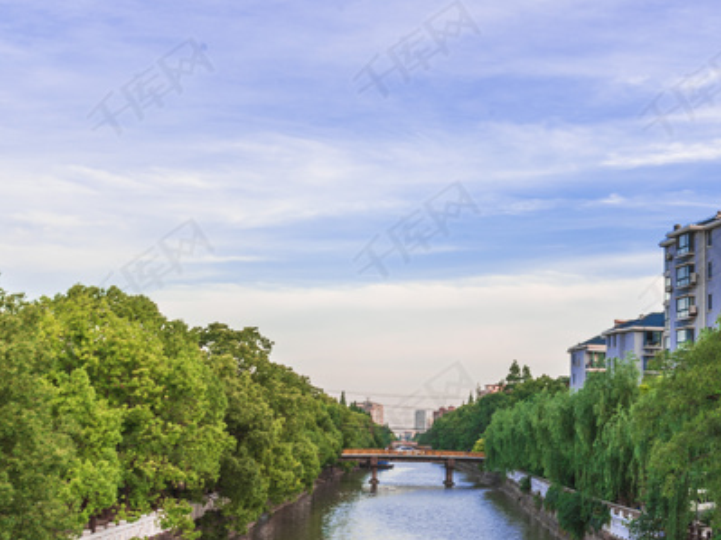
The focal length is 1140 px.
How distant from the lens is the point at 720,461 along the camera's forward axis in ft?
99.1

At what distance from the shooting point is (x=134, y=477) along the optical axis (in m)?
43.3

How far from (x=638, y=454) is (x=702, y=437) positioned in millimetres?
15152

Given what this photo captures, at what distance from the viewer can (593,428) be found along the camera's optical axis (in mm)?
59607

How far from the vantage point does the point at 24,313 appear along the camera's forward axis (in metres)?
26.7

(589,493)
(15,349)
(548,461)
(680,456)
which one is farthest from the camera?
(548,461)

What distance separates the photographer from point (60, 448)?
25.9 meters

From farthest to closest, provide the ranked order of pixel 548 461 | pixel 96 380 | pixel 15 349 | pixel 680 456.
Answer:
1. pixel 548 461
2. pixel 96 380
3. pixel 680 456
4. pixel 15 349

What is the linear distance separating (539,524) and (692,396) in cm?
4930

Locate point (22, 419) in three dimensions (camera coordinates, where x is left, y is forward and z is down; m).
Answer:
(6.92, 23.83, 3.09)

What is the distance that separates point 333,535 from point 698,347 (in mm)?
43530

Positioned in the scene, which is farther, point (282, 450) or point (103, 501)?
point (282, 450)

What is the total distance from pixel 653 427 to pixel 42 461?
18580 mm

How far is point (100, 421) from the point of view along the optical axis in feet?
125

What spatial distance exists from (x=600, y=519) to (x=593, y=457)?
3.36 meters

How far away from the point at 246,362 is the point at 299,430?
6761mm

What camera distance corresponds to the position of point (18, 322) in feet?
82.2

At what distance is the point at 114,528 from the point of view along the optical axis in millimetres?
42344

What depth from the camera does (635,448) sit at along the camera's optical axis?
155 feet

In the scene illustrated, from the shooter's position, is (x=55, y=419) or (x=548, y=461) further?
(x=548, y=461)

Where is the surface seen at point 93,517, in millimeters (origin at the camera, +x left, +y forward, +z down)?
(9969, 43131, 9276)

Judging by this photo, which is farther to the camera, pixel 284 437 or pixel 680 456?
pixel 284 437

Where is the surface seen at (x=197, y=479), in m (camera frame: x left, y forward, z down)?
(6.58, 46.65, 8.54)
